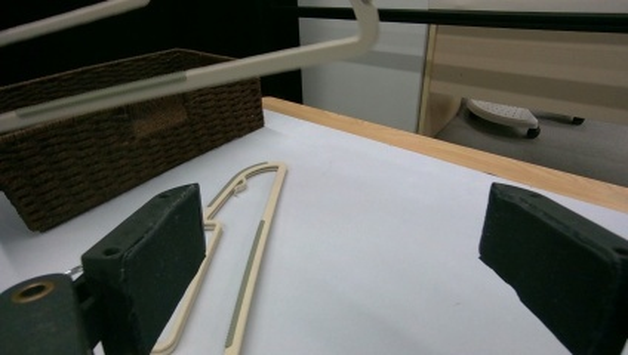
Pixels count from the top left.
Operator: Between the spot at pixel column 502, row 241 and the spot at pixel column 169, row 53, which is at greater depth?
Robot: Of the spot at pixel column 502, row 241 and the spot at pixel column 169, row 53, the more distant from the viewpoint is the spot at pixel column 169, row 53.
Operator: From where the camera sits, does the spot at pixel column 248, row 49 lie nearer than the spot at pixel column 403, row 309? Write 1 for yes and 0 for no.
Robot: 0
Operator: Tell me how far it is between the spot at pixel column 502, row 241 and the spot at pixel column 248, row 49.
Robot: Going straight from the spot at pixel column 502, row 241 to the spot at pixel column 248, row 49 covers 143.0 cm.
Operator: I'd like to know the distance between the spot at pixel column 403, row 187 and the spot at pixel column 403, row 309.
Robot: As the crow flies, the spot at pixel column 403, row 187 to the spot at pixel column 403, row 309 is 18.3 cm.
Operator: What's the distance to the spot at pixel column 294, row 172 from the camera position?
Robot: In this image, the depth of the spot at pixel column 294, row 172 is roughly 47.1 cm.
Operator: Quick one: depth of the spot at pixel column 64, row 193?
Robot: The z-distance from the camera to the spot at pixel column 64, row 193 is 39.5 cm.
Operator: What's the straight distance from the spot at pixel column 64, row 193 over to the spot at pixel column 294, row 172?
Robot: The straight-line distance between the spot at pixel column 64, row 193 and the spot at pixel column 294, row 172 is 29.1 cm.
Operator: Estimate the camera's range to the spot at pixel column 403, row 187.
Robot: The camera sees the spot at pixel column 403, row 187 at a depth of 42.3 cm.
